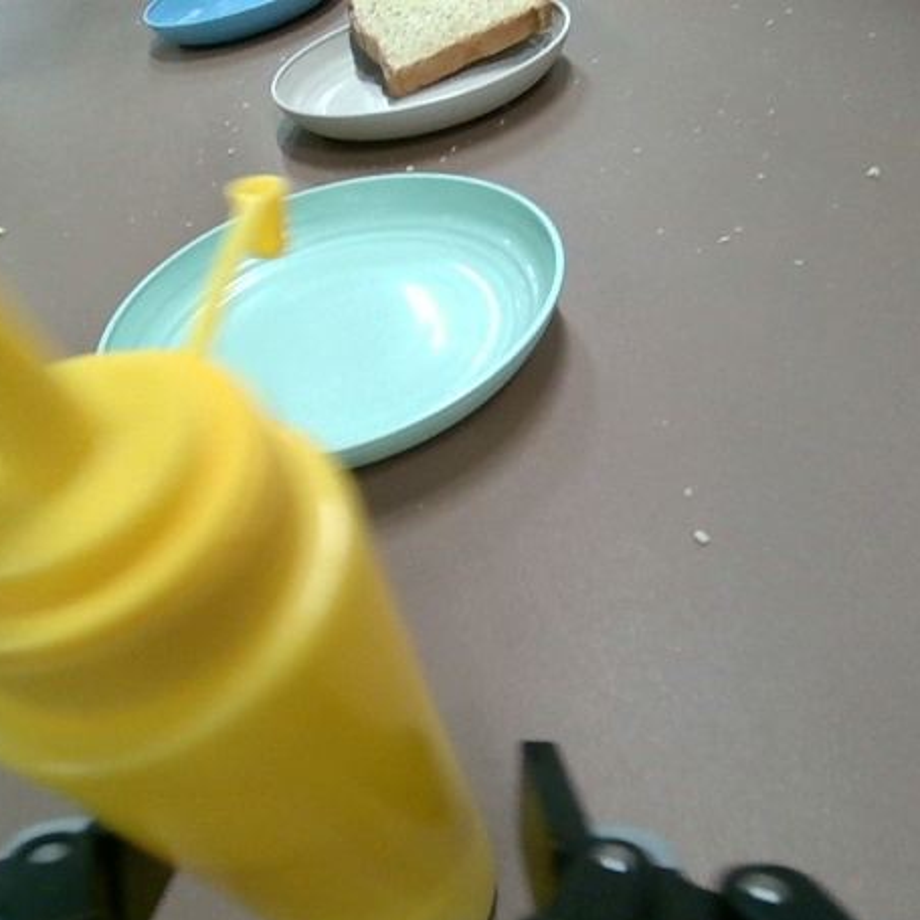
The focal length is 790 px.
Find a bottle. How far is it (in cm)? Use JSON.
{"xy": [134, 575], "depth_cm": 6.7}
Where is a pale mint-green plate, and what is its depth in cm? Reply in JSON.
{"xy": [409, 298], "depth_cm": 34.8}
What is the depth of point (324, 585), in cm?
8.0
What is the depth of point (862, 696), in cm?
19.1
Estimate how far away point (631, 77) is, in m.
0.467
